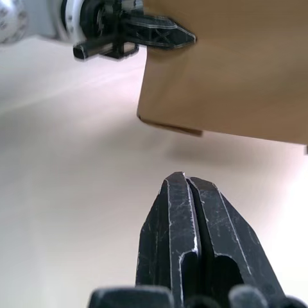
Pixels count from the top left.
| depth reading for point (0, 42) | 24.9 centimetres |
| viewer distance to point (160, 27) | 19.8 centimetres |
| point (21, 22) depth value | 24.2 centimetres |
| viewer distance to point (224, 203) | 7.3 centimetres |
